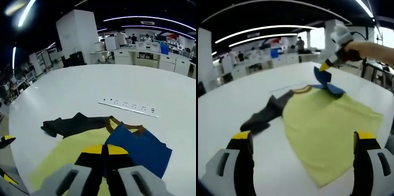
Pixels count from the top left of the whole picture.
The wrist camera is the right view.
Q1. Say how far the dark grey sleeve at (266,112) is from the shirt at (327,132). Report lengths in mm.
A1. 236mm.

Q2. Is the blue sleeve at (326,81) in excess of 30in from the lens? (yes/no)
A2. No.

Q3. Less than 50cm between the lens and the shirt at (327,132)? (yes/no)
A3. Yes.

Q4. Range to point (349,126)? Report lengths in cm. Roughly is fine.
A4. 24cm.

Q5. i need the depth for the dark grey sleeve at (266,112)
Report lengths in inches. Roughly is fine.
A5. 13in.

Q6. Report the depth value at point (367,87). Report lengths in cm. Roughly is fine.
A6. 45cm.

